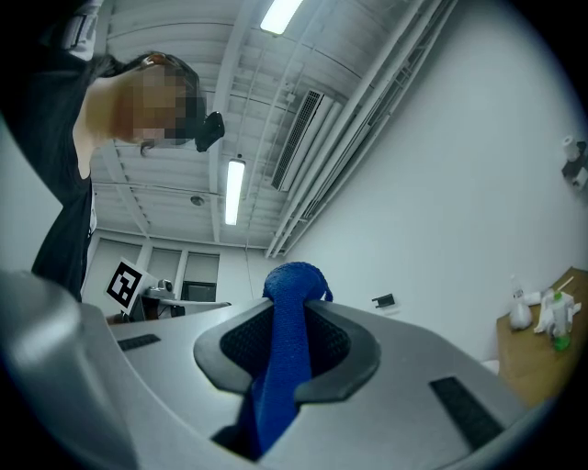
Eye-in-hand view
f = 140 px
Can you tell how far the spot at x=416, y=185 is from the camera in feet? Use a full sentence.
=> The distance between the camera and the spot at x=416, y=185 comes out to 2.9 ft.
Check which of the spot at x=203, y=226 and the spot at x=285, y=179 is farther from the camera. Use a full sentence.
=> Given the spot at x=203, y=226 and the spot at x=285, y=179, the farther one from the lens is the spot at x=203, y=226.
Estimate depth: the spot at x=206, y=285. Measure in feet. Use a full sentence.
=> Measured from the camera, the spot at x=206, y=285 is 8.4 ft away.
